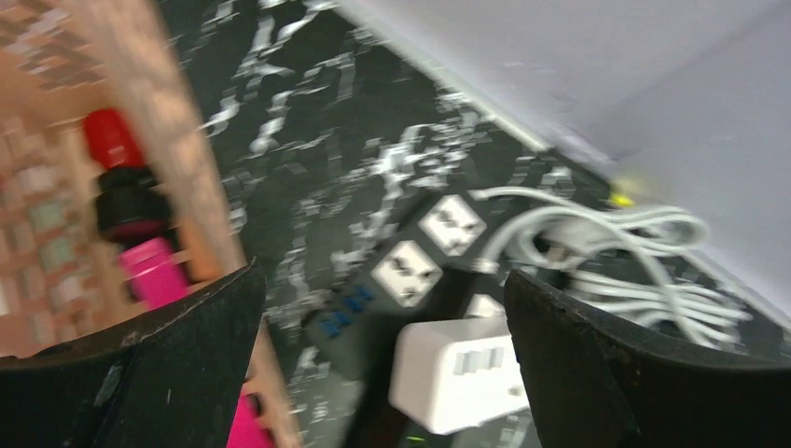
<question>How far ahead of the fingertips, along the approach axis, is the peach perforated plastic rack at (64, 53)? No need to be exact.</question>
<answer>13 cm.</answer>
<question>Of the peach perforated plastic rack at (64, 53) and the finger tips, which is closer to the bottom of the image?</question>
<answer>The finger tips.</answer>
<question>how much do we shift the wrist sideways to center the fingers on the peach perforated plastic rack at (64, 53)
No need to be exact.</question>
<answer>Left 18 cm.</answer>
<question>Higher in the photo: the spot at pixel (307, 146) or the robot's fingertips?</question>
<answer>The spot at pixel (307, 146).</answer>
